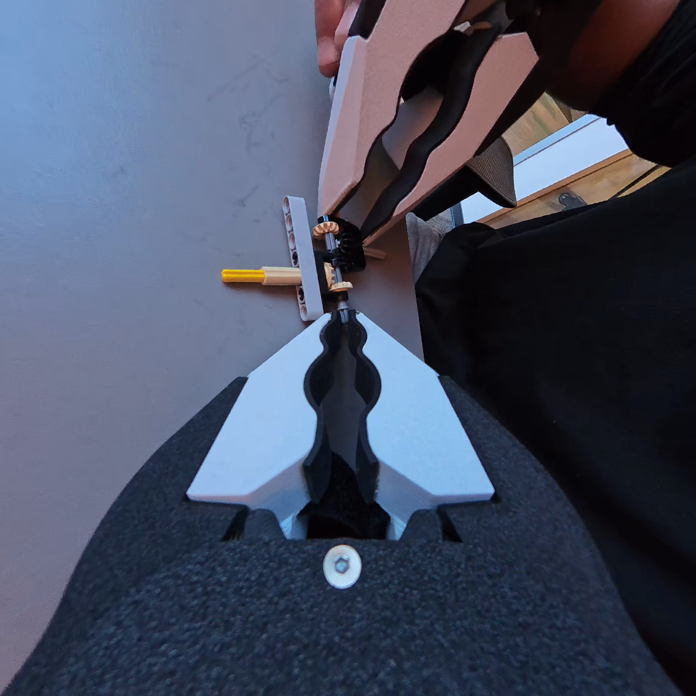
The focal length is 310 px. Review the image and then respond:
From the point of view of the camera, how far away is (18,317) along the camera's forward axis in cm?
8.3

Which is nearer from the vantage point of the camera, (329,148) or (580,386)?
(329,148)

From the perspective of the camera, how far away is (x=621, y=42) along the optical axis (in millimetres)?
254

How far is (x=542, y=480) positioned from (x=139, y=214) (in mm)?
139

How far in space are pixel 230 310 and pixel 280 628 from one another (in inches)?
3.96

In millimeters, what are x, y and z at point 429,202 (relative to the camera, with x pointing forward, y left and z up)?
(520, -136, 242)

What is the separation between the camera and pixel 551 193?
147.8cm

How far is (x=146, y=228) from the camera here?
106mm

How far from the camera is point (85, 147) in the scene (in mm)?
98

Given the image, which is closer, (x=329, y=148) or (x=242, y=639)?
(x=242, y=639)

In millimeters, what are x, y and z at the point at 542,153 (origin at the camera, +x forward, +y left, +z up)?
(1424, -881, 885)

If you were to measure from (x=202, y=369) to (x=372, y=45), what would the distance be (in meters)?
0.13

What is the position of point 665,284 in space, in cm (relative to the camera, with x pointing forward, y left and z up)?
(21.9, -22.2, 4.5)

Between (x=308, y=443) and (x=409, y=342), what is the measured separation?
12.7 centimetres

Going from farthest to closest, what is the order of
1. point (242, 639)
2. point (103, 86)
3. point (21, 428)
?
point (103, 86)
point (21, 428)
point (242, 639)

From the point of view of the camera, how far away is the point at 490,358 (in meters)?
0.29

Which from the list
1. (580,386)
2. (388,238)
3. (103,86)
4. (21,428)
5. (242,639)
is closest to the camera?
(242,639)

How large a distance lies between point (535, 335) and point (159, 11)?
0.991ft

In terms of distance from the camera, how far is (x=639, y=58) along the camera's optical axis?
263 millimetres

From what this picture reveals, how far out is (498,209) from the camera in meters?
1.58

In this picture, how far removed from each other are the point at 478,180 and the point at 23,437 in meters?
0.46

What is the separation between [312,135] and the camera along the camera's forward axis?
16.0 cm
